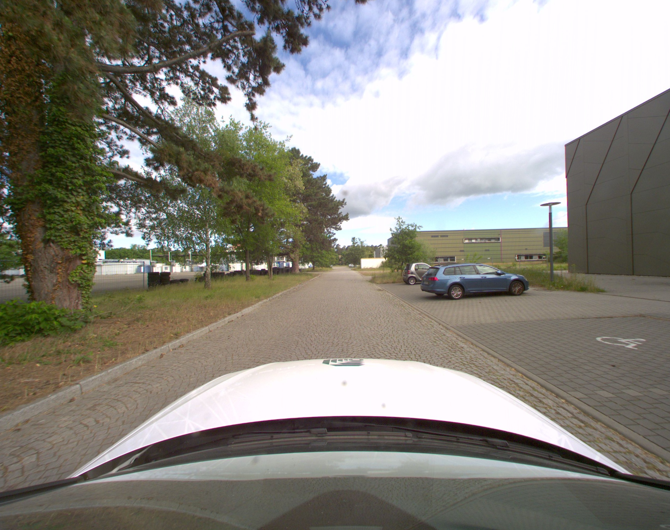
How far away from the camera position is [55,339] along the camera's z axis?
4.43 metres

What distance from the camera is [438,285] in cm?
1025

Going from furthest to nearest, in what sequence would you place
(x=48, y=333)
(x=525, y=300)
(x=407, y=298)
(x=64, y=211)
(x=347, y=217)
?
1. (x=347, y=217)
2. (x=407, y=298)
3. (x=525, y=300)
4. (x=64, y=211)
5. (x=48, y=333)

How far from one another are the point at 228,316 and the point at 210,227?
9.29 m

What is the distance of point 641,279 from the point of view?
12.9 m

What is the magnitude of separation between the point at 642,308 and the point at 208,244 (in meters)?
18.3

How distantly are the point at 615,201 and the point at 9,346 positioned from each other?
87.0 ft

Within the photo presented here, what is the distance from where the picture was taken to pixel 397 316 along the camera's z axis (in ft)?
24.7

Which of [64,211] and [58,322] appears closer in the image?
[58,322]

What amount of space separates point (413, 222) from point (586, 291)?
1238 cm

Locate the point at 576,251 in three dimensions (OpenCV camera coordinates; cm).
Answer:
(1775, -85, 1877)

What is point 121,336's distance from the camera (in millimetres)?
5014

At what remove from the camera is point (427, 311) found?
8.41 meters

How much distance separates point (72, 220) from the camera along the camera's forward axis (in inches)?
200

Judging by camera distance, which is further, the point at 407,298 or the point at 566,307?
the point at 407,298

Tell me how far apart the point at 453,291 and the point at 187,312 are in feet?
32.0

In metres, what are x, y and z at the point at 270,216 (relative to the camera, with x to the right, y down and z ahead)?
(-2.90, -1.91, 10.47)

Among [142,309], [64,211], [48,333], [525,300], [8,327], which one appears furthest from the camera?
[525,300]

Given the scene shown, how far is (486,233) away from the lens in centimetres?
7274

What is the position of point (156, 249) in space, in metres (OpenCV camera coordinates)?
(-10.16, -0.75, 13.91)

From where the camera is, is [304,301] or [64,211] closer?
[64,211]

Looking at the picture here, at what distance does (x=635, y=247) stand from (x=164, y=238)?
90.7 feet

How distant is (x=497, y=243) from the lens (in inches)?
2859
